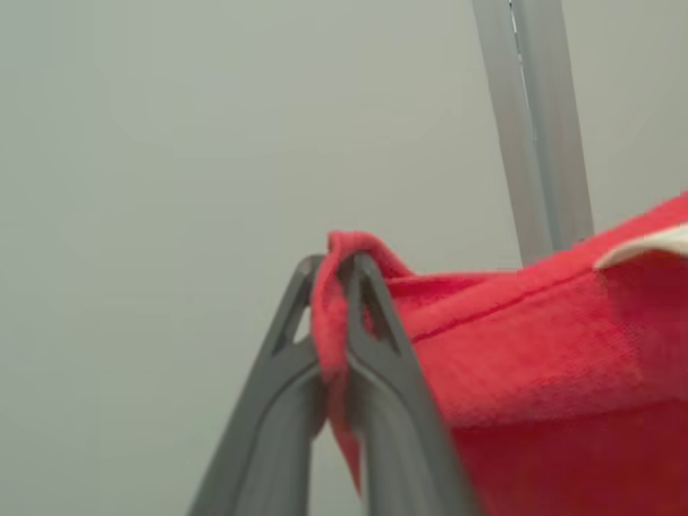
* **the metal strip at [520, 56] range from camera (cm):** 47.7
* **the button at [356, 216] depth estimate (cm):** Not in view.
